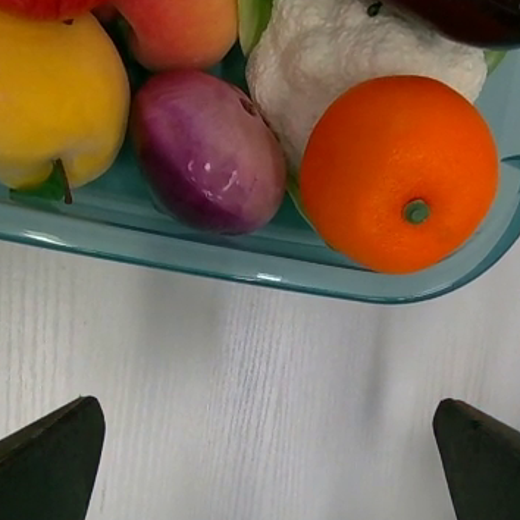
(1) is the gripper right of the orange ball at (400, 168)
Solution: no
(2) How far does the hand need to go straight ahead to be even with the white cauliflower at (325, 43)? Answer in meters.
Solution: 0.164 m
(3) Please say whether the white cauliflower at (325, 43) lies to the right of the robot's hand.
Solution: yes
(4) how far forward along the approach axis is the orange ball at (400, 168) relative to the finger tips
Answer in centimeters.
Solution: 9.3 cm
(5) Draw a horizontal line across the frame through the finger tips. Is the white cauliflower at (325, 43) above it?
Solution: yes
